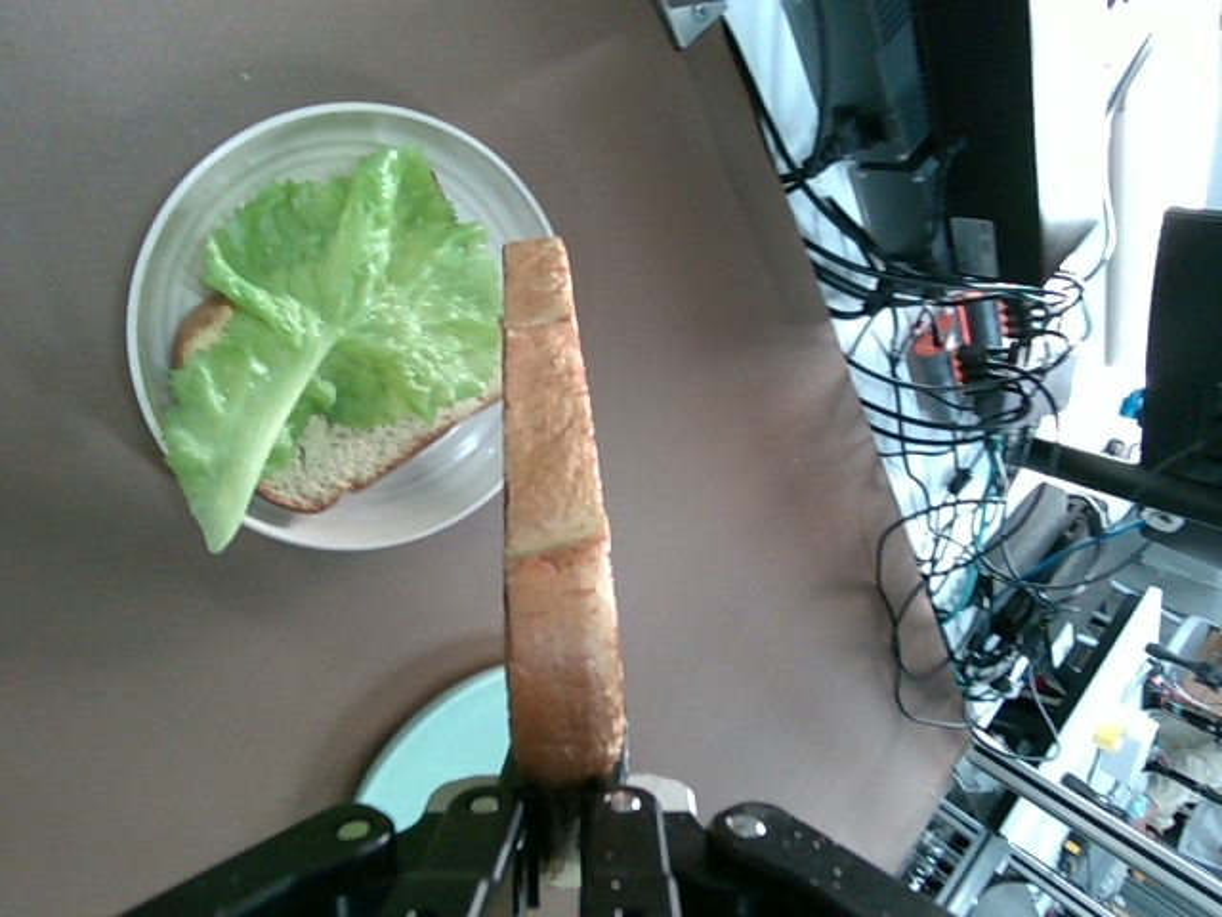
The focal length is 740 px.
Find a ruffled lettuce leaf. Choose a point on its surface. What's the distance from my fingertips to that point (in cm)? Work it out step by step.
Where the fingertips would meet: at (571, 745), depth ≈ 16.4 cm
Ruffled lettuce leaf: at (363, 325), depth ≈ 30.1 cm
Ahead = object depth - fingertip depth = 30.1 - 16.4 = 13.7 cm
Right of the fingertips ≈ -9.3 cm
Down from the fingertips ≈ -12.0 cm
Distance = sqrt(ahead^2 + right^2 + down^2) = sqrt(13.7^2 + (-9.3)^2 + (-12.0)^2) = 20.4 cm
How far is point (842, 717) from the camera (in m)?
0.828
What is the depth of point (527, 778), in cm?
12.4
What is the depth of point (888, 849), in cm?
108.5
